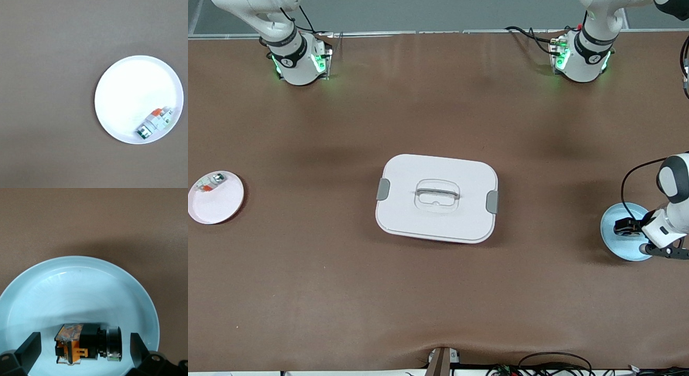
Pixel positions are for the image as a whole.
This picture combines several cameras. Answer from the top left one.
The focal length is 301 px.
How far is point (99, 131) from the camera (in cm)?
64.4
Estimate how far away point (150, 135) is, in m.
0.62
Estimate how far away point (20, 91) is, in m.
0.64
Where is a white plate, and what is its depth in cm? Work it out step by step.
Position in the image: (129, 88)
Endpoints: (94, 99), (183, 99)
Apparent size = 183 - 94 = 89 px
True size ≈ 18.7 cm
Distance from the camera = focal length * true size / apparent size = 301 * 18.7 / 89 = 63.2 cm
